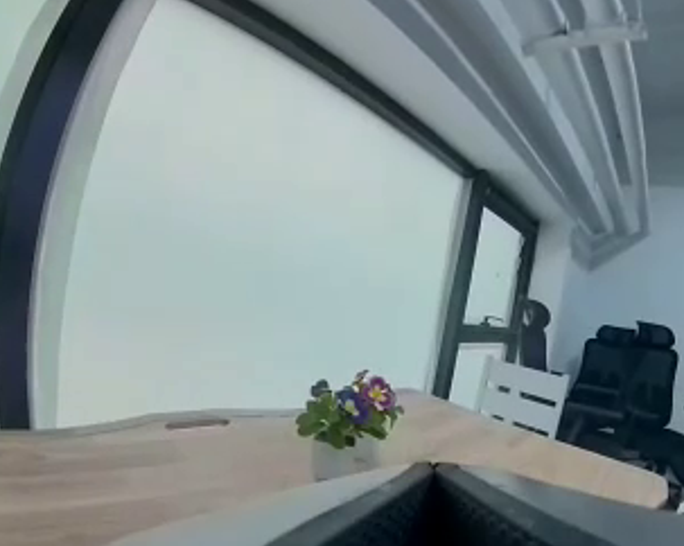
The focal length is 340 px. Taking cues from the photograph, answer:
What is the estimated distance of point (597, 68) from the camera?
1.015 meters

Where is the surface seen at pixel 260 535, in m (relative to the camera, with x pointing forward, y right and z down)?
(0.066, -0.021, 0.059)

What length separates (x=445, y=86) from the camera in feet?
3.462

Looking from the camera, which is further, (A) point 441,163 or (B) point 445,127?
(A) point 441,163

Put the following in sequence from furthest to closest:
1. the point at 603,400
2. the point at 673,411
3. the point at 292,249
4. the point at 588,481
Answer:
the point at 673,411, the point at 603,400, the point at 292,249, the point at 588,481

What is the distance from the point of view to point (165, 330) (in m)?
0.906

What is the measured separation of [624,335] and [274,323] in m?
2.469

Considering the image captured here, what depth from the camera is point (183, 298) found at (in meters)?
0.931

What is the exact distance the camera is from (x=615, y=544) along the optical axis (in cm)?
4.1

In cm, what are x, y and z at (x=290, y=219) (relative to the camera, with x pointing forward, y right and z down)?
(111.3, -16.8, -17.0)

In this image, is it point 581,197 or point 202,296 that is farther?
point 581,197

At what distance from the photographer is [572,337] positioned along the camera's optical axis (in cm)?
254.0

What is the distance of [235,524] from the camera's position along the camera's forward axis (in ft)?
0.236

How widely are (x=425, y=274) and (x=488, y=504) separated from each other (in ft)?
4.996

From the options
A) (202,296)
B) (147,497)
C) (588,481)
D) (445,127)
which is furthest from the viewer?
(445,127)

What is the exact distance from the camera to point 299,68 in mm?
1063

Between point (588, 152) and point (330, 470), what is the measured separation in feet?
6.242

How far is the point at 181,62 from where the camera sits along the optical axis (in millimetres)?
849

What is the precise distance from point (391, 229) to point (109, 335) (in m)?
1.039

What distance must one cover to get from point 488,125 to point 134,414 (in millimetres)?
1528

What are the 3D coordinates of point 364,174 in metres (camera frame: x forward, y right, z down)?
(1.278, 0.078, -0.373)

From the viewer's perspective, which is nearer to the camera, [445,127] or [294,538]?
[294,538]

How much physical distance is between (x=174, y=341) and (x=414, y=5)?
46.65 inches
